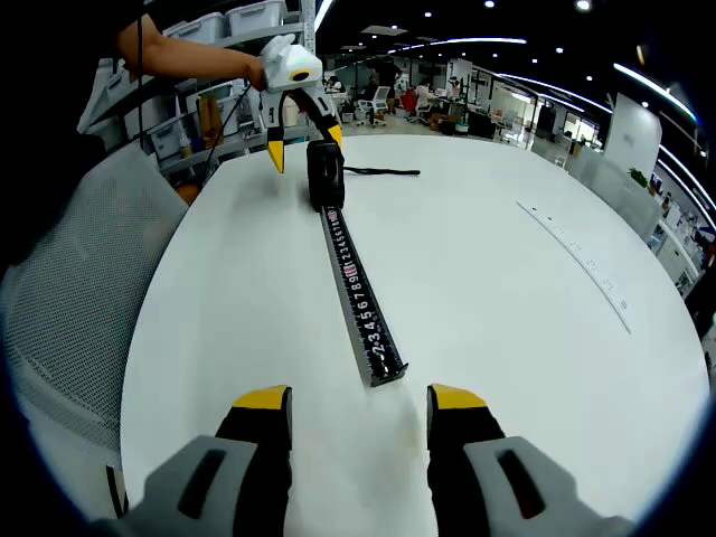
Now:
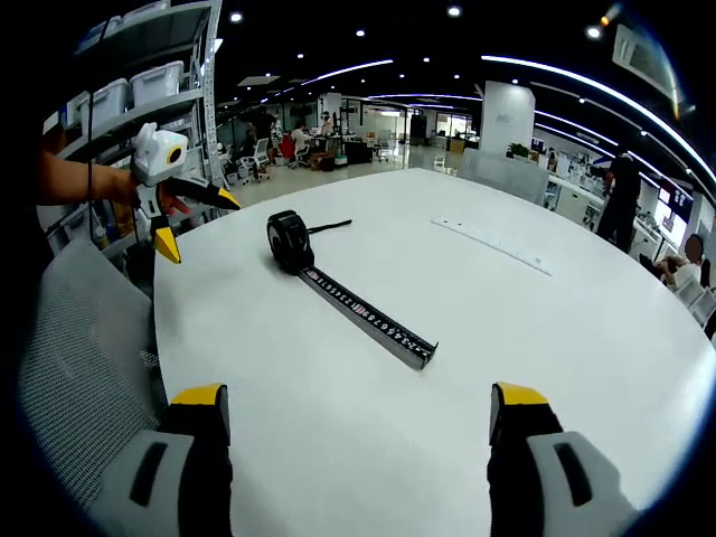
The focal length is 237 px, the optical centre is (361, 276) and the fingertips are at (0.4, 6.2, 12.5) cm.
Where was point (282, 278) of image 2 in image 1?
[305, 212]
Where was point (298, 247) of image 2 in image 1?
[326, 180]
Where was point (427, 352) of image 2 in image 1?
[391, 368]
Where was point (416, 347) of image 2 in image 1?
[382, 353]
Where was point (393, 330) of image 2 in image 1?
[369, 315]
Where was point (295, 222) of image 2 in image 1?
[330, 151]
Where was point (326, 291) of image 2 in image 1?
[332, 237]
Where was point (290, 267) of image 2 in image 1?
[315, 202]
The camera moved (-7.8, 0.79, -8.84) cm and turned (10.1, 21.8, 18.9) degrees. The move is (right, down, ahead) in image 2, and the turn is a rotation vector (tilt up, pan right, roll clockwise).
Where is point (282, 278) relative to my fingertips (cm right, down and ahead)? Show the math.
Same point in image 1: (305, 212)
Lens distortion: small
Corrected for the turn = (305, 212) rotated by (-10.1, -21.8, -18.9) degrees = (184, 288)
Disparity in x = 184 - 282 = -98 px
Pixels from centre = 184 - 361 = -177 px
Depth = (focal length × move right - pixels from centre × move ahead) / disparity = (237 × (-7.8) - (-177) × (-8.84)) / (-98) = (-1848.6 - 1564.68) / (-98) = -3413.28 / (-98) = 34.8 cm
Right of the camera ≈ -12.1 cm
Down from the camera ≈ 0.2 cm
From the fingertips = (right, down, depth) - fingertips = (-12.1, 0.2, 34.8) - (0.4, 6.2, 12.5) = (-12.5, -6.0, 22.3) cm
Between the fingers? no
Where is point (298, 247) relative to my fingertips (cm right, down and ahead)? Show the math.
Same point in image 1: (326, 180)
Lens distortion: small
Corrected for the turn = (326, 180) rotated by (-10.1, -21.8, -18.9) degrees = (202, 248)
Disparity in x = 202 - 298 = -96 px
Pixels from centre = 202 - 361 = -159 px
Depth = (focal length × move right - pixels from centre × move ahead) / disparity = (237 × (-7.8) - (-159) × (-8.84)) / (-96) = (-1848.6 - 1405.56) / (-96) = -3254.16 / (-96) = 33.9 cm
Right of the camera ≈ -9.4 cm
Down from the camera ≈ -4.3 cm
From the fingertips = (right, down, depth) - fingertips = (-9.4, -4.3, 33.9) - (0.4, 6.2, 12.5) = (-9.8, -10.5, 21.4) cm
Between the fingers? no
